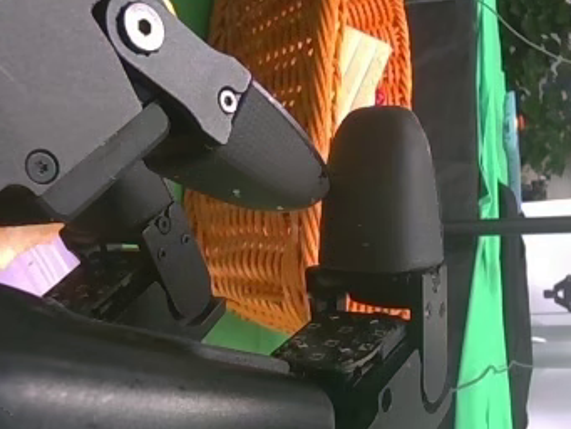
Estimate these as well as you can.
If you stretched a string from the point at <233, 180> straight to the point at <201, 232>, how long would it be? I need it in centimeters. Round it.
18 centimeters

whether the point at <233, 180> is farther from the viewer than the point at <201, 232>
nope

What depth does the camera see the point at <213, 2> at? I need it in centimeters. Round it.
38 centimeters

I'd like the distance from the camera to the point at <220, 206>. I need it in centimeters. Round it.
31 centimeters

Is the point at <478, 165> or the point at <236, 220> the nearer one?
the point at <236, 220>

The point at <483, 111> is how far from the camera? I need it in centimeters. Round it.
103 centimeters

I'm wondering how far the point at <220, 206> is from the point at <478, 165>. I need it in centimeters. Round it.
73 centimeters

